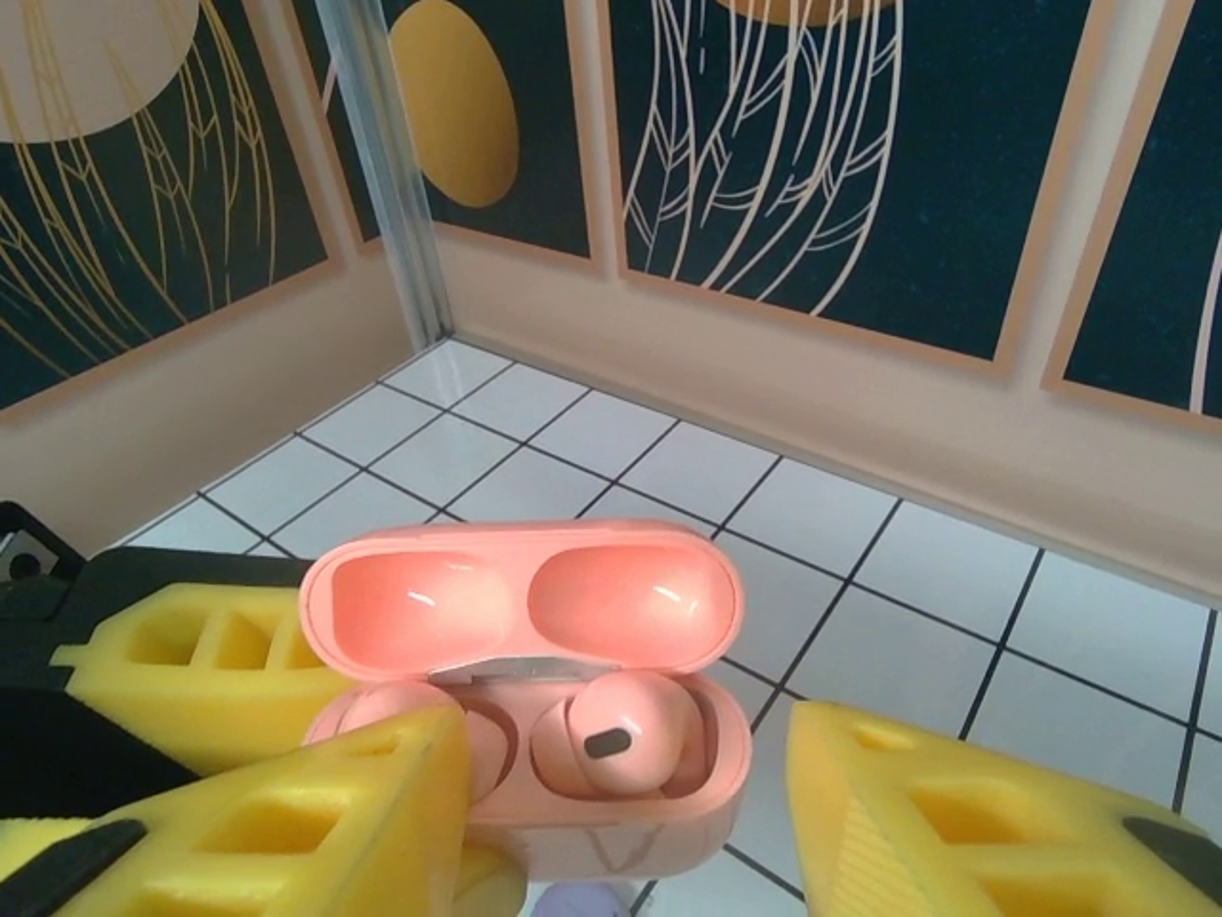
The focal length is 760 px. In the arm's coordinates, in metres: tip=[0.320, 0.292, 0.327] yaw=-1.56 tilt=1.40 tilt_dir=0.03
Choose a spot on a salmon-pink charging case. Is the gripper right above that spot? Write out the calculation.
Salmon-pink charging case: pixel (640, 831)
Where the gripper would land: (627, 744)
Offset right in the image ≈ 0.001 m
Offset up in the image ≈ -0.006 m
Image right, in the arm's axes = (cos(yaw), sin(yaw)) = (cos(-1.56), sin(-1.56)) = (0.011, -1.000)
Image up, in the arm's axes = (-sin(yaw), cos(yaw)) = (1.000, 0.011)
Move = offset right × image right + offset up × image up = 0.001 × (0.011, -1.000) + (-0.006) × (1.000, 0.011) = (-0.006, -0.001) m
New position = tip + move = (0.320, 0.292) + (-0.006, -0.001) = (0.314, 0.291) m
Distance to move = √((-0.006)² + (-0.001)²) = 0.006 m
Lined up (within 0.02 m)? 0.006 < 0.02, so yes
